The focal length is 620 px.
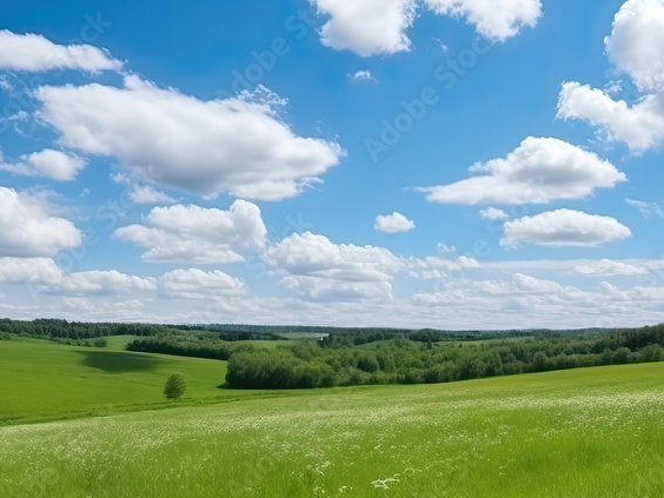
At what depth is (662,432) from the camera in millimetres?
12252

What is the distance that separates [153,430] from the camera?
25.8m

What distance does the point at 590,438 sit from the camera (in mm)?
12257

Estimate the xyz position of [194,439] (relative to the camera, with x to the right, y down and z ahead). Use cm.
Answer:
(-420, 593, 1883)

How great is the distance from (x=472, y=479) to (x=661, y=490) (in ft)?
9.21

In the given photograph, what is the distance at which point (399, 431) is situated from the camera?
16.9 metres

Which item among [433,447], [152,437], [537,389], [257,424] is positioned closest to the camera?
[433,447]

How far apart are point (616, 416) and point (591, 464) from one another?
5913mm

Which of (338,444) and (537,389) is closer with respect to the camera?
(338,444)

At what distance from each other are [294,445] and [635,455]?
7.89 metres

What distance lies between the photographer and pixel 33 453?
1757 centimetres

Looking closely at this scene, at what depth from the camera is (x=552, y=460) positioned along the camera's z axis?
10839 mm

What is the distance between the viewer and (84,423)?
41.3 meters

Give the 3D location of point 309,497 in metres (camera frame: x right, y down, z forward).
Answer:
(-0.36, 4.00, 9.68)

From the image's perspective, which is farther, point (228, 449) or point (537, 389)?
point (537, 389)

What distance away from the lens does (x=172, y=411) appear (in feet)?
182

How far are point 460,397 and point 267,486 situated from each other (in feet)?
110

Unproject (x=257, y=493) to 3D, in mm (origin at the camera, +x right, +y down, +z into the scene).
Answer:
(-1249, 4151, 10217)

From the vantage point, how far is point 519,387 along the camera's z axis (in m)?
50.1

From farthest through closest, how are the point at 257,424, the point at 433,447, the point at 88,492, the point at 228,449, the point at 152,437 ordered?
the point at 257,424 → the point at 152,437 → the point at 228,449 → the point at 433,447 → the point at 88,492

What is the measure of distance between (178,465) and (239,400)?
62276 millimetres

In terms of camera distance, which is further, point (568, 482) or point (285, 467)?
point (285, 467)

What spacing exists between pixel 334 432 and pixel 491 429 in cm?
464
